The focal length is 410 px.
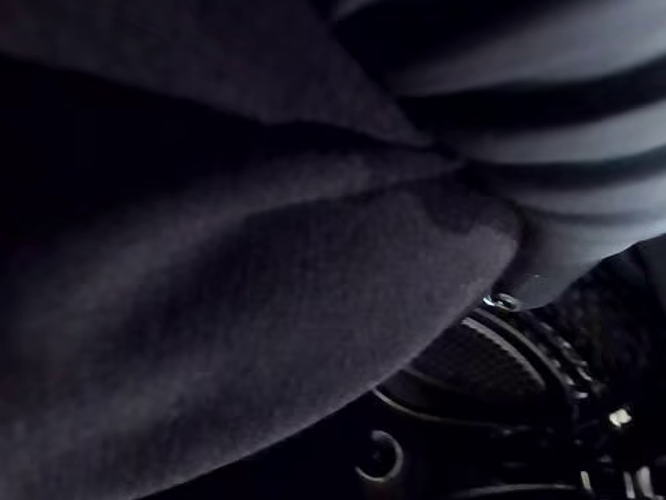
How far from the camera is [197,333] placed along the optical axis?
0.07 meters

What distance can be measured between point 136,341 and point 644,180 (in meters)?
0.09

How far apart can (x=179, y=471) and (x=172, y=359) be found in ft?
0.07

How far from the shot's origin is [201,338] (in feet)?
0.23

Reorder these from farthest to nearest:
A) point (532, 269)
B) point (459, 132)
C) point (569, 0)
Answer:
point (532, 269) → point (459, 132) → point (569, 0)

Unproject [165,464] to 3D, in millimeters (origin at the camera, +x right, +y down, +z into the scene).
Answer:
(-30, 38, 73)

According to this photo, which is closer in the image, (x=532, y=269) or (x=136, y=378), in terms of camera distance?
(x=136, y=378)

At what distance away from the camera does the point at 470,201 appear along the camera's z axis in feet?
0.24

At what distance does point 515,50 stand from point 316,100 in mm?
28

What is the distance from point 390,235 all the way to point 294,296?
20 millimetres

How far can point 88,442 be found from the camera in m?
0.07

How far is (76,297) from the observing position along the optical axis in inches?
2.48

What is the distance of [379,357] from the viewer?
7.7 centimetres

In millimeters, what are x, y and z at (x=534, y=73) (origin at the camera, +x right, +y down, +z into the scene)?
(26, -23, 55)

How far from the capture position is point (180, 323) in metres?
0.07

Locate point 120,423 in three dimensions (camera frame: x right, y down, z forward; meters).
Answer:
(-0.036, 0.030, 0.070)

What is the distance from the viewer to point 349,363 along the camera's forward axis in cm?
7.5

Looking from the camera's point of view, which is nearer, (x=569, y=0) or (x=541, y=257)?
(x=569, y=0)

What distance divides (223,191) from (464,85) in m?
0.04

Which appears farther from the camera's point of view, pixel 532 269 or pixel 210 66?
pixel 532 269

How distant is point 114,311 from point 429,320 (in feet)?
0.18

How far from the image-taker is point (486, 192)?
7.5cm

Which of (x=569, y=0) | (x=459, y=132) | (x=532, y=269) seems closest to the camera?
(x=569, y=0)
